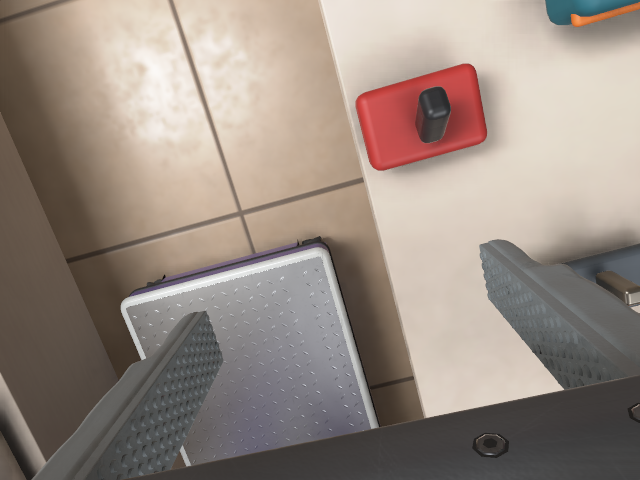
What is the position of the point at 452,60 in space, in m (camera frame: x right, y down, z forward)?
(0.106, -0.144, 0.366)

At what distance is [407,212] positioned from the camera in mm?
398

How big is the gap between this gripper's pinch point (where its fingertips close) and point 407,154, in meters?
0.190

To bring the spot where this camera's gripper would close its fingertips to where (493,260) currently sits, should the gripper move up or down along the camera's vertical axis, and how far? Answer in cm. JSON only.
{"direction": "up", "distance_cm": 1.9}

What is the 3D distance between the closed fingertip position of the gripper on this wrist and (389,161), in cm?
18.5

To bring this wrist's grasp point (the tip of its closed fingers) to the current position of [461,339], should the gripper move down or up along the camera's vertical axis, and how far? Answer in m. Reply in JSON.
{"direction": "down", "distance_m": 0.068}

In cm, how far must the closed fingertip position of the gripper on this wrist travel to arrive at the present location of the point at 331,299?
88.8

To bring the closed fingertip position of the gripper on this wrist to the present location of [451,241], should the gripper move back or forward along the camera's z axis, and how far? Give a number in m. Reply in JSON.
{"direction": "forward", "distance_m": 0.221}

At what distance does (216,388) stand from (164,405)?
1.062 meters

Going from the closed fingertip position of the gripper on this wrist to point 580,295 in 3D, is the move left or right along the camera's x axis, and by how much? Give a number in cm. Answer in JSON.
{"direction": "right", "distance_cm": 5.5}

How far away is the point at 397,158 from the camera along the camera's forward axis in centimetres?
34.2

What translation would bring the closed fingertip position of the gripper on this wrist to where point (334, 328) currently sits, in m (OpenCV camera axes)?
(0.024, 0.184, 0.899)

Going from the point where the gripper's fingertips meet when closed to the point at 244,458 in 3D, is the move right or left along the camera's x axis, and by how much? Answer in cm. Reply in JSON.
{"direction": "left", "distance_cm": 2.2}

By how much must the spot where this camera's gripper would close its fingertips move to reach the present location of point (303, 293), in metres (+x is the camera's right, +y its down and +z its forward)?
(-0.049, 0.098, 0.877)

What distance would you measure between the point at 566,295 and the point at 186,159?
3.781ft

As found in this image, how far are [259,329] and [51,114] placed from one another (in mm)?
752

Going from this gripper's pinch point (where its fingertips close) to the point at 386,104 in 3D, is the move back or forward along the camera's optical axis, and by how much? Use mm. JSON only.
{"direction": "forward", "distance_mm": 148}

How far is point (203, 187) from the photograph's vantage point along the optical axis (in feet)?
3.905

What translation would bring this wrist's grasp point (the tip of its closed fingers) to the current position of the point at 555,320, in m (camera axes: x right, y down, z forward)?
(0.047, -0.007, -0.072)

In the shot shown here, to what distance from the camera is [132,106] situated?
3.738 ft
